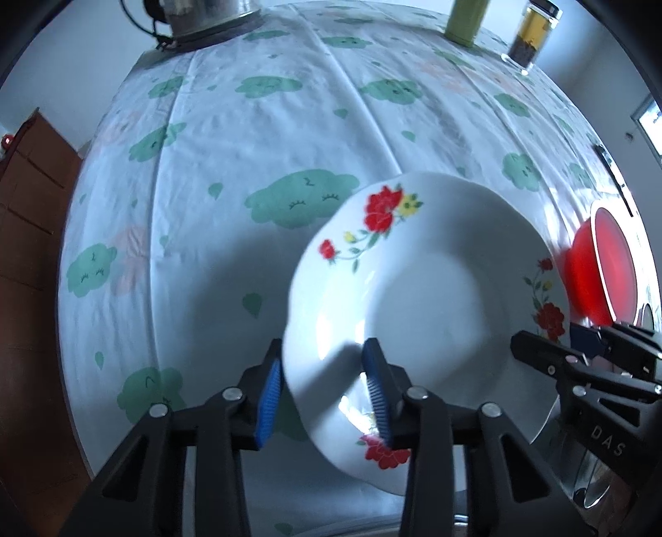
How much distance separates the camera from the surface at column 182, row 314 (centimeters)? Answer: 13.5 cm
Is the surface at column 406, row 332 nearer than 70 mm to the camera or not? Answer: no
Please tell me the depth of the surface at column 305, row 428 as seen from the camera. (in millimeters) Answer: 94 mm
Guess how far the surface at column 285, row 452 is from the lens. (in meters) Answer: 0.117 m
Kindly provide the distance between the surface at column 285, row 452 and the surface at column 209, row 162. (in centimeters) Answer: 20.2 cm
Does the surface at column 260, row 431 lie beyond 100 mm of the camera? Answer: no
